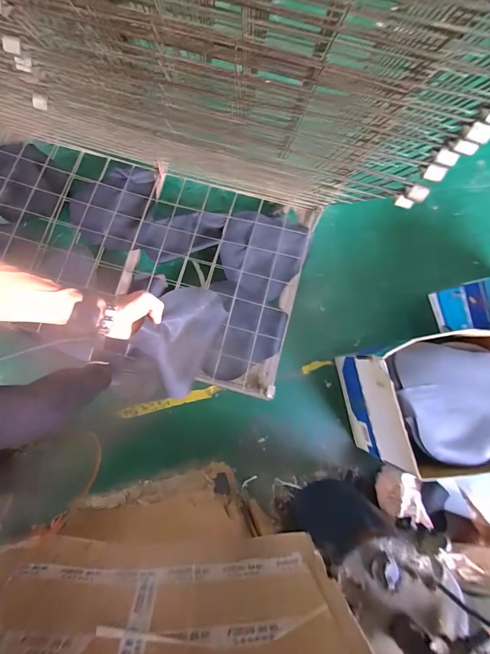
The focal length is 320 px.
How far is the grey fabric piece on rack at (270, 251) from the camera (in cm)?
117.8
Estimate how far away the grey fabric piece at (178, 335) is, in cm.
62.9
